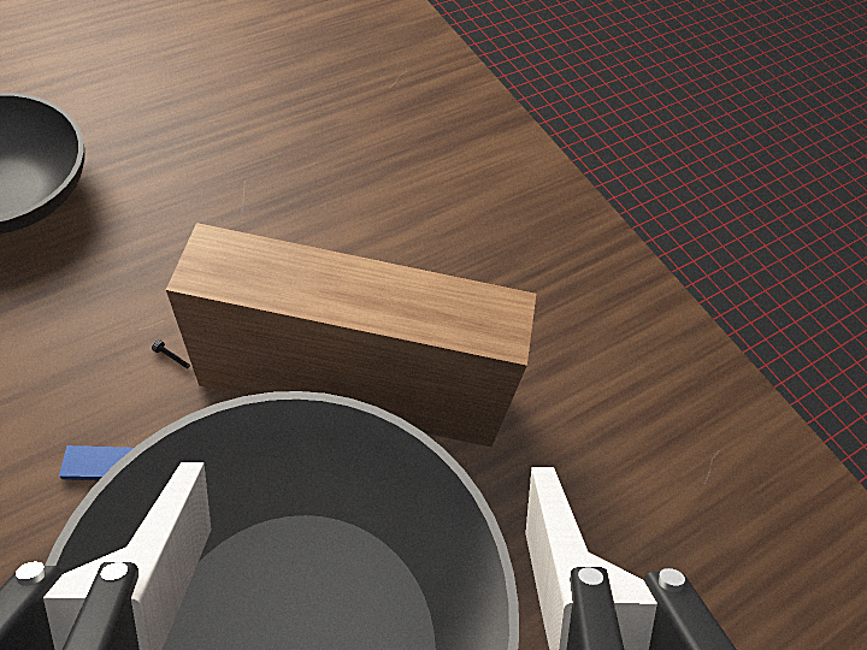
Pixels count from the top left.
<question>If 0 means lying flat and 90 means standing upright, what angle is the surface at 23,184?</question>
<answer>About 0°.</answer>
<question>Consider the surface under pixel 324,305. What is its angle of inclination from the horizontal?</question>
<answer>About 0°.</answer>
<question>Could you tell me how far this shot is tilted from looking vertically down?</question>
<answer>About 32°.</answer>
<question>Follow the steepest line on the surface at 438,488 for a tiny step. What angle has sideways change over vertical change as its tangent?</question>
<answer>About 3°.</answer>
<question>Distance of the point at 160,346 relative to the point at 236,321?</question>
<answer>About 9 cm.</answer>
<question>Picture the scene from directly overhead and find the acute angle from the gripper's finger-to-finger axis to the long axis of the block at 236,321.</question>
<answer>About 10°.</answer>
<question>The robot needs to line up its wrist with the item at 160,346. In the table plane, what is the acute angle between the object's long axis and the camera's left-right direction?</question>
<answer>About 33°.</answer>
